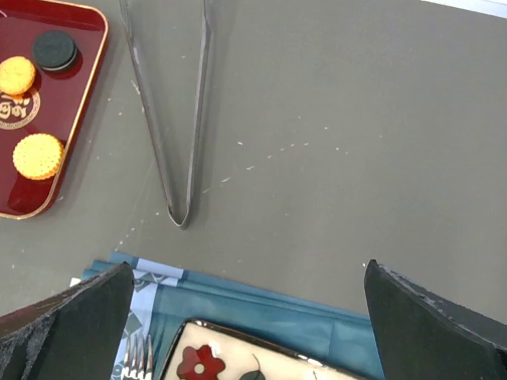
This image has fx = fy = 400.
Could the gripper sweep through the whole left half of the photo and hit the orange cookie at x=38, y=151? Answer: yes
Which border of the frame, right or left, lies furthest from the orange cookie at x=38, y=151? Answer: right
